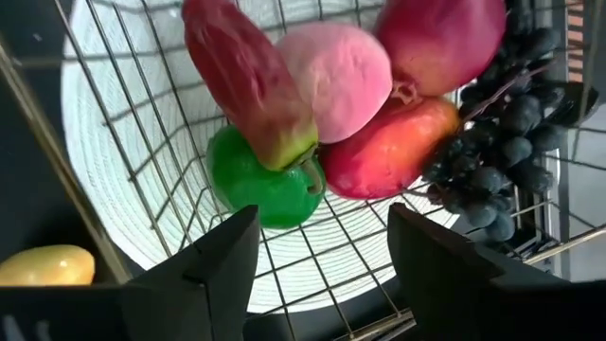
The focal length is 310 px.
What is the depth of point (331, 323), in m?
0.332
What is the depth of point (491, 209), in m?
0.192
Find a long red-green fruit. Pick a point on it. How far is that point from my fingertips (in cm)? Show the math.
Where the fingertips would meet: pixel (331, 220), depth ≈ 10.9 cm
Long red-green fruit: pixel (247, 81), depth ≈ 15.3 cm
Forward = object depth - fingertip depth = 15.3 - 10.9 = 4.4 cm
Right of the fingertips ≈ -3.7 cm
Down from the fingertips ≈ -6.1 cm
Distance = sqrt(forward^2 + right^2 + down^2) = sqrt(4.4^2 + (-3.7)^2 + (-6.1)^2) = 8.4 cm
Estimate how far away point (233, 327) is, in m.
0.078
